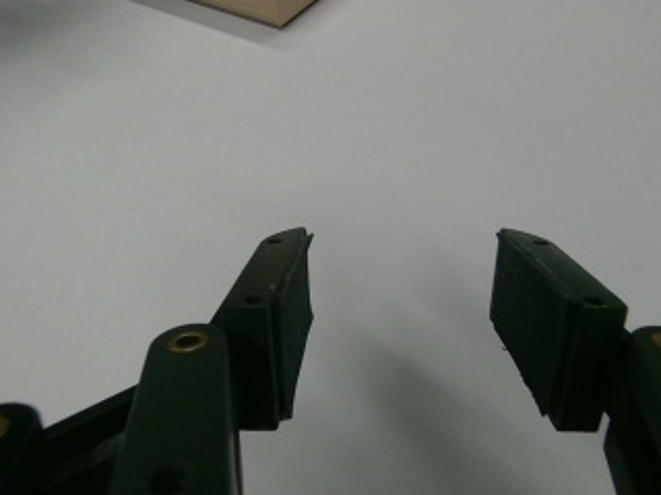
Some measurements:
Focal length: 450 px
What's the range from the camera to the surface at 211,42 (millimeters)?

It's roughly 238 mm from the lens.

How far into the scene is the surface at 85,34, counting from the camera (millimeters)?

The surface at 85,34 sits about 252 mm away.

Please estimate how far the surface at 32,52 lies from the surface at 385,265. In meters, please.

Roughly 0.227 m in a straight line.

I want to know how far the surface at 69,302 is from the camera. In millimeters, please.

I'd estimate 161 mm.

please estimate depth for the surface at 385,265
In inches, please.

That's 6.0 in.

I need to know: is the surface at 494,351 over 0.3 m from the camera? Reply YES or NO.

NO

